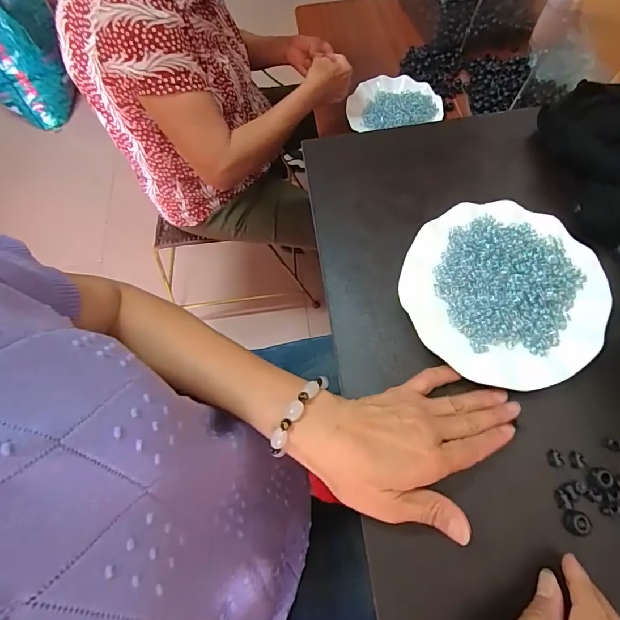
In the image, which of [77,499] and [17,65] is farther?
[17,65]

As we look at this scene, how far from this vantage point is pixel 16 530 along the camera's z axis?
0.197 metres

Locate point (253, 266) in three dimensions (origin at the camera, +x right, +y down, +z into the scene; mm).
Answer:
(-139, -128, 1123)

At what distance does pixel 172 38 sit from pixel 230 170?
0.624 feet

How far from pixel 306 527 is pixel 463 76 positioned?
81.0 cm

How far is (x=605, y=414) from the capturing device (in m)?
0.336

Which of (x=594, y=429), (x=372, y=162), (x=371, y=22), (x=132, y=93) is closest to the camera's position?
(x=594, y=429)

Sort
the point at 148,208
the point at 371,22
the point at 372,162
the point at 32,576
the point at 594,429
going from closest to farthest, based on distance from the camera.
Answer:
the point at 32,576 → the point at 594,429 → the point at 372,162 → the point at 371,22 → the point at 148,208

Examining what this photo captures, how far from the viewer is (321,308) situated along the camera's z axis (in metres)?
1.170

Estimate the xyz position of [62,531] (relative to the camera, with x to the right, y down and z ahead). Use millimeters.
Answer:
(-101, 90, 207)

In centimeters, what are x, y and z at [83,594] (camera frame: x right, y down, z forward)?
(-9.1, 11.4, 20.7)

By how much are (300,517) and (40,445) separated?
281 mm

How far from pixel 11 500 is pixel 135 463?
0.047 meters

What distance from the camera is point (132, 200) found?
6.696 feet

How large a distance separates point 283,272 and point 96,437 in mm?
905

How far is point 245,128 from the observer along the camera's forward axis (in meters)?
0.638

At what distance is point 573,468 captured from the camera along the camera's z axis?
0.333m

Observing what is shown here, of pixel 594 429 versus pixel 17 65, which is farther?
pixel 17 65

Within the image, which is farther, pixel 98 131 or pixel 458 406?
pixel 98 131

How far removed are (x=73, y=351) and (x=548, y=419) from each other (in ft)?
1.156

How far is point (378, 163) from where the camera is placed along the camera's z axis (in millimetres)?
452

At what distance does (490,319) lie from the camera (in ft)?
1.188

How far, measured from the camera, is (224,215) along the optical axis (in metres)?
0.840
